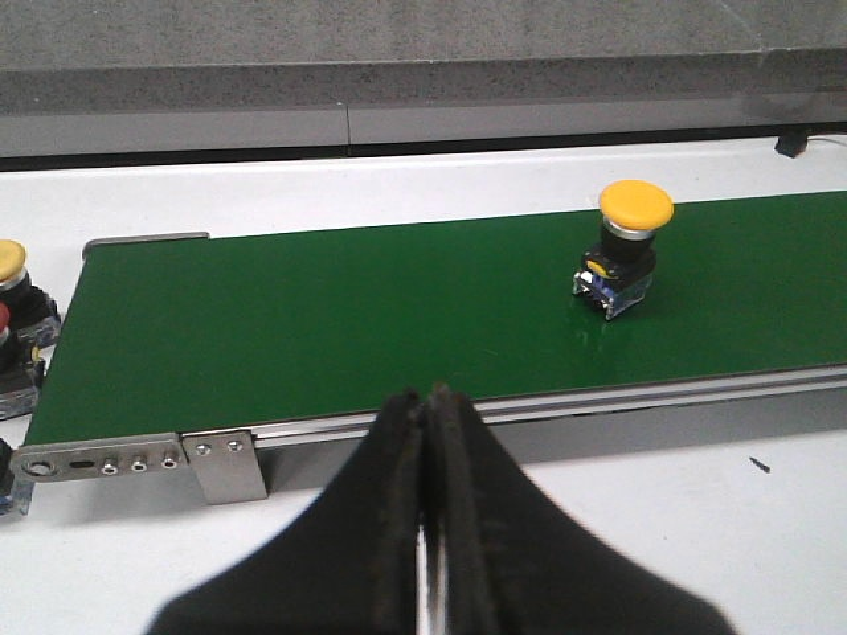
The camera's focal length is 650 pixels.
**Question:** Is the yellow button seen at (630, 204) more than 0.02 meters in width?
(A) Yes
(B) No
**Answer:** (A)

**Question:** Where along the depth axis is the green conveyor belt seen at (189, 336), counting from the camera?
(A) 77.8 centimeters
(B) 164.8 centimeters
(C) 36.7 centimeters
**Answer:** (C)

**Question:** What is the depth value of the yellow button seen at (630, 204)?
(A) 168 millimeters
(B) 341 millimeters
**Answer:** (B)

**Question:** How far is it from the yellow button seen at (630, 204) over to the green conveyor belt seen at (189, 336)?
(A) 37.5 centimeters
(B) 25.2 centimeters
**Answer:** (B)

